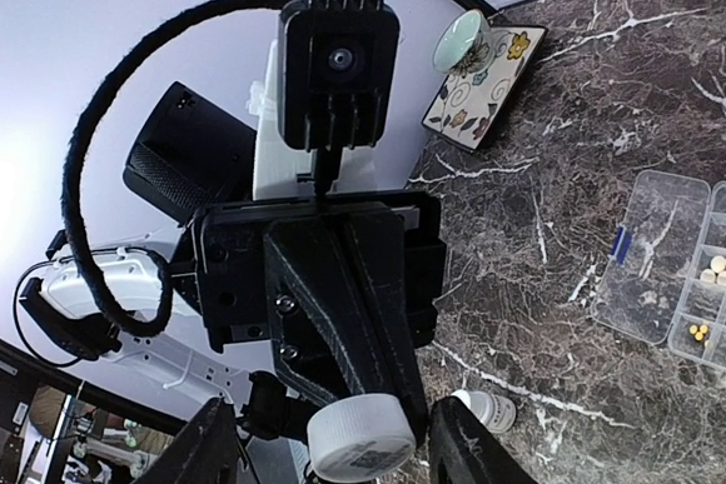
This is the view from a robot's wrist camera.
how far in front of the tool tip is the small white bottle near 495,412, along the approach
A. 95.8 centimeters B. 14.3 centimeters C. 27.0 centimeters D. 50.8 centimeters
B.
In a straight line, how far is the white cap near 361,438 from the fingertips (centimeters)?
1.1 centimeters
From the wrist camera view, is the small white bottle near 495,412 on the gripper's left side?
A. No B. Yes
A.
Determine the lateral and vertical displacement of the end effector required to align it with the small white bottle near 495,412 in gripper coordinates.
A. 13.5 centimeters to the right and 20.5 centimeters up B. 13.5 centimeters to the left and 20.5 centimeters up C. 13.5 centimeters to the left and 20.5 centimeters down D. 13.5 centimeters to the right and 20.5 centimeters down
D.
